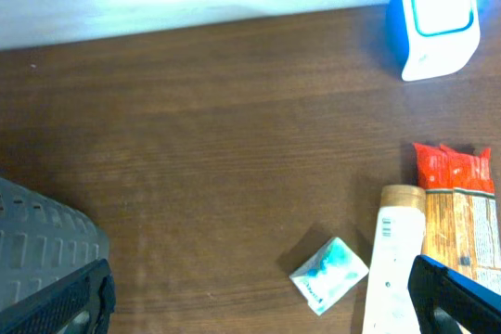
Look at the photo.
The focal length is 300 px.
Q: how far sideways is the tan cap near x=402, y=195 from the tool tip
Use centimeters. Return JSON. Use signs: + is right.
A: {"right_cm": 16}
Q: You're trying to reach the small green tissue packet near x=333, y=269. Move left or right? Return JSON.
A: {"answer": "right"}
Q: From the tips of the fingers, how far forward along the approach axis is the small green tissue packet near x=333, y=269 (centimeters)? Return JSON.
A: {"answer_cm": 18}
Q: Please report the distance between the lens and the tan cap near x=402, y=195. Use centimeters. Return JSON.
A: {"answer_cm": 34}
